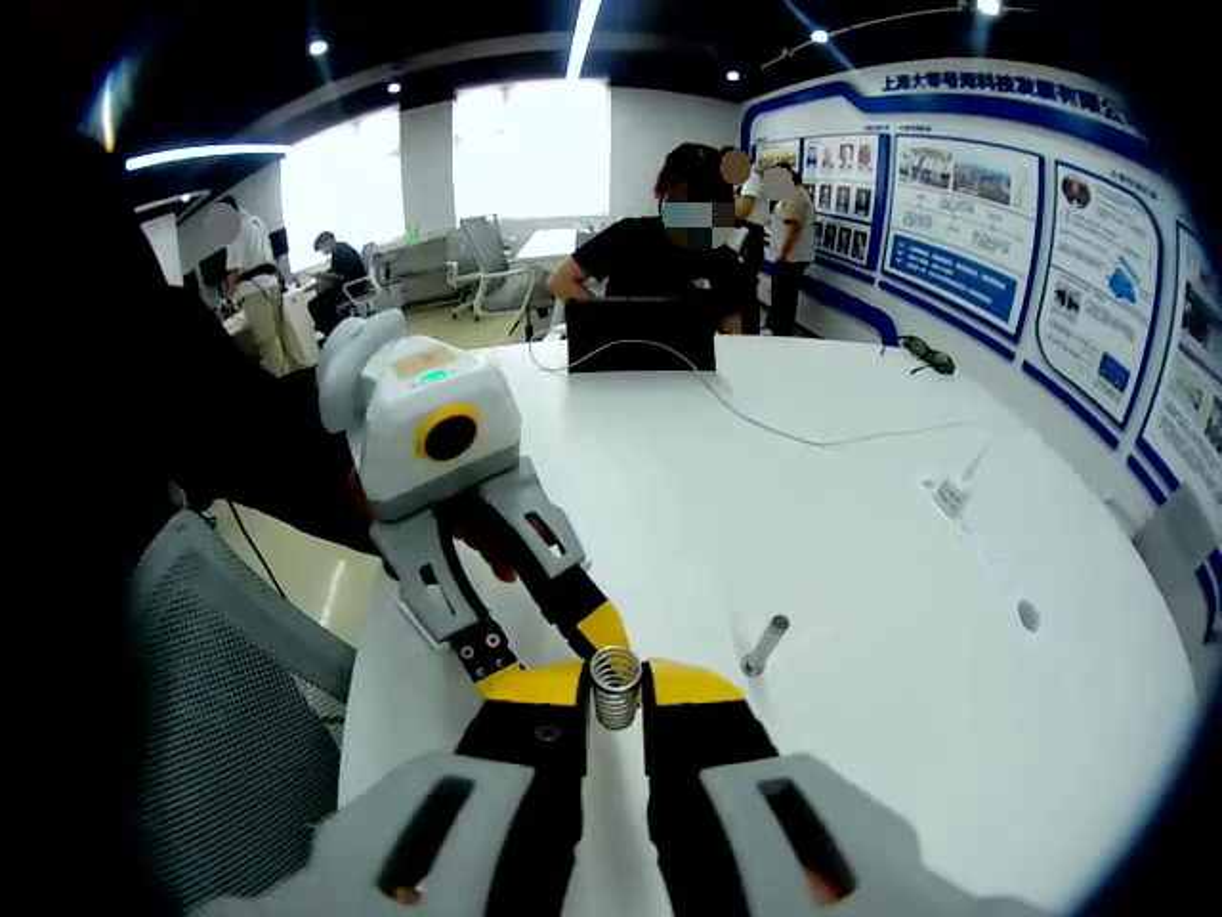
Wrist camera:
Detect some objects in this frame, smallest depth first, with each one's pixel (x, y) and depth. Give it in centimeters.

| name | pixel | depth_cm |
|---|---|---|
| silver metal cylinder | [753, 663] | 22.7 |
| black laptop | [674, 333] | 56.8 |
| sunglasses | [936, 360] | 69.5 |
| gray mesh chair | [484, 237] | 202.6 |
| gray mesh chair | [365, 295] | 307.6 |

